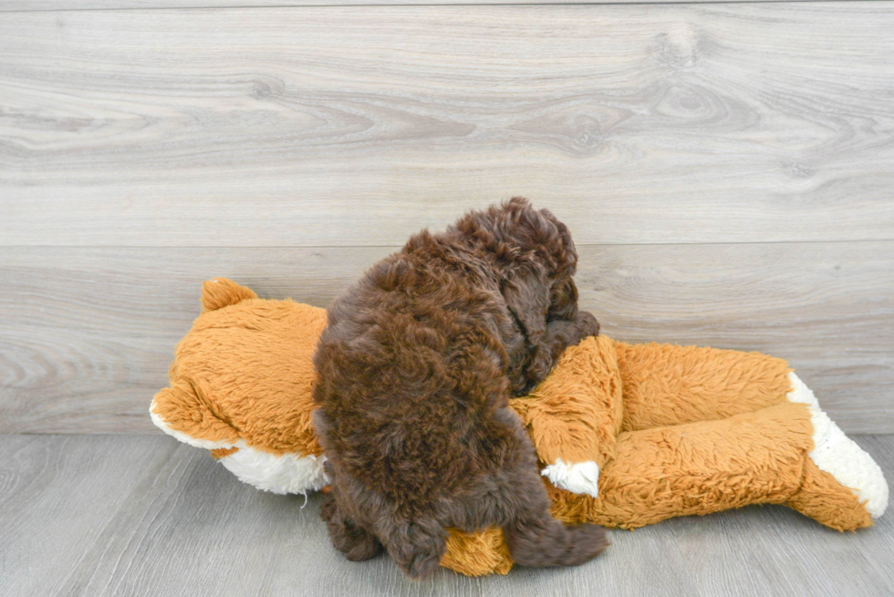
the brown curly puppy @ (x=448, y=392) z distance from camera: 56 cm.
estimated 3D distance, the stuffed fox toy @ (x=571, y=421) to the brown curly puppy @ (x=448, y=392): 11 cm.
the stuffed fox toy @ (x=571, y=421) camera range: 61 cm.
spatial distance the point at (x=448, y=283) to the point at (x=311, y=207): 21 cm.
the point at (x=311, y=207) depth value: 73 cm.
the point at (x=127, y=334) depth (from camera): 78 cm.
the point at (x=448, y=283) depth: 57 cm.
